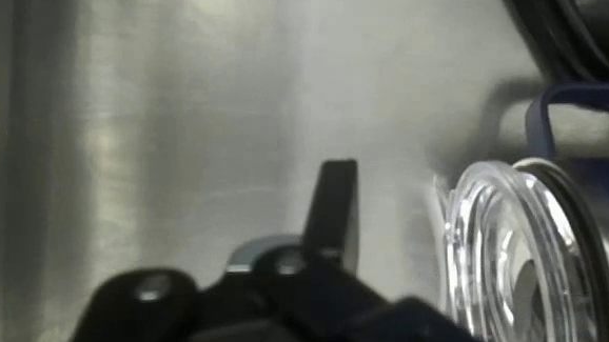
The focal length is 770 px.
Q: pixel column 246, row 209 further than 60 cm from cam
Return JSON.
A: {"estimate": false}
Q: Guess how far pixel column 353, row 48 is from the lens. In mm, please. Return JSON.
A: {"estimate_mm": 259}
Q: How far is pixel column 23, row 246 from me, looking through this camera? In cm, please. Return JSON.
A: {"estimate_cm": 25.1}
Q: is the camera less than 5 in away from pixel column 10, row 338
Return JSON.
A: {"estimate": false}
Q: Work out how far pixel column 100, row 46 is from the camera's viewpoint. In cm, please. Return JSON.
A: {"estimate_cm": 24.8}
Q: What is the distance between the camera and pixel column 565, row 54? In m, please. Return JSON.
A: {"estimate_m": 0.259}
